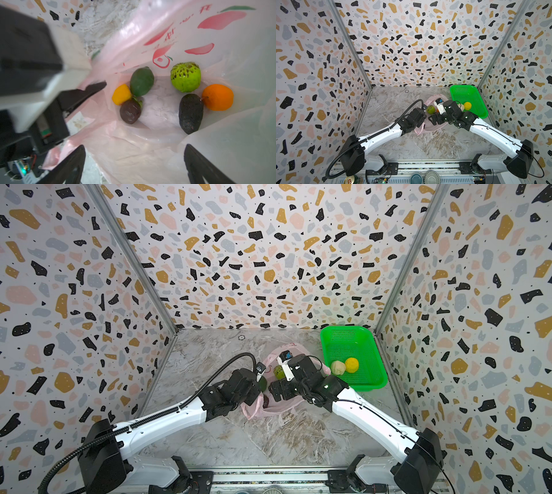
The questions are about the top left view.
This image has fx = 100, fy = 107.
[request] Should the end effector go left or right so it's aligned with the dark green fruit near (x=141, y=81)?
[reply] right
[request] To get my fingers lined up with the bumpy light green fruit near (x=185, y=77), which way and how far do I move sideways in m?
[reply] right: 0.122 meters
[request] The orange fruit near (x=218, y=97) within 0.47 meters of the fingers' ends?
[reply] yes
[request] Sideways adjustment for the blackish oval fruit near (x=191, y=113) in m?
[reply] right: 0.127 meters
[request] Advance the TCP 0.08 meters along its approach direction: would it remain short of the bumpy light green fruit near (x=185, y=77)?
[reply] yes
